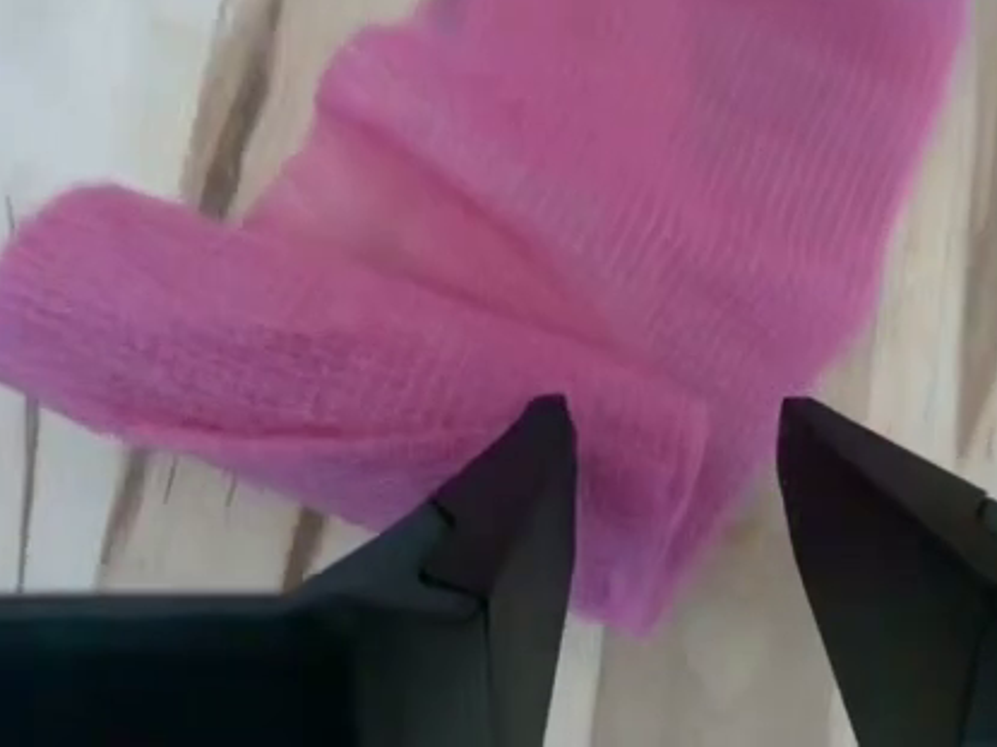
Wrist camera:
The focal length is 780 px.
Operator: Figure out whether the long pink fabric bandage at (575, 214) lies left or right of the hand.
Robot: Left
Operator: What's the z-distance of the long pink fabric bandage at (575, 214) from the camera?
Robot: Roughly 13.0 centimeters
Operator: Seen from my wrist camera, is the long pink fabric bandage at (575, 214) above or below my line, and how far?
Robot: Up by 2.5 centimeters
